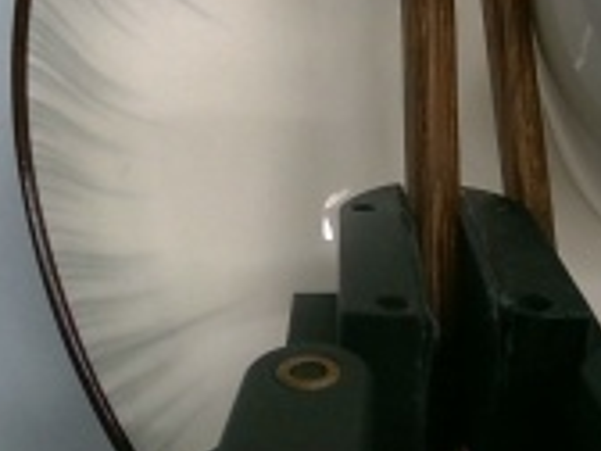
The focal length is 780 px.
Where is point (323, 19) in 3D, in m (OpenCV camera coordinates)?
(0.004, -0.034, 0.131)

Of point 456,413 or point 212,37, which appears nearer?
point 456,413

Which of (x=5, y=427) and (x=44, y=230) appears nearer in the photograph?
(x=44, y=230)

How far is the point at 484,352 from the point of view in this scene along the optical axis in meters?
0.08

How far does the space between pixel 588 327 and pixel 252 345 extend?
5.3 centimetres

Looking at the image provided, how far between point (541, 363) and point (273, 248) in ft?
0.17

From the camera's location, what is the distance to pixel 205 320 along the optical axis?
11.0cm

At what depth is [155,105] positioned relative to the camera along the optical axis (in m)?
0.11

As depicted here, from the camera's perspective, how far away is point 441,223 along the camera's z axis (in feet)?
0.30

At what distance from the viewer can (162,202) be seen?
0.11 meters

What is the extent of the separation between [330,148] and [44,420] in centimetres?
5.9

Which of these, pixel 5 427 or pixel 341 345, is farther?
pixel 5 427

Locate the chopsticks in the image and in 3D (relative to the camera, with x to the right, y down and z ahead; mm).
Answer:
(434, 30), at (17, -24, 95)

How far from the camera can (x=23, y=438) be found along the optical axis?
4.25 inches

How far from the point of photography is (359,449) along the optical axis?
0.200 ft

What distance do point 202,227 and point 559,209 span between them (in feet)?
0.21

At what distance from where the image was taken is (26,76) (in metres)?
0.09

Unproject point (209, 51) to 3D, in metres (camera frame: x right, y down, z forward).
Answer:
(-0.014, -0.027, 0.121)
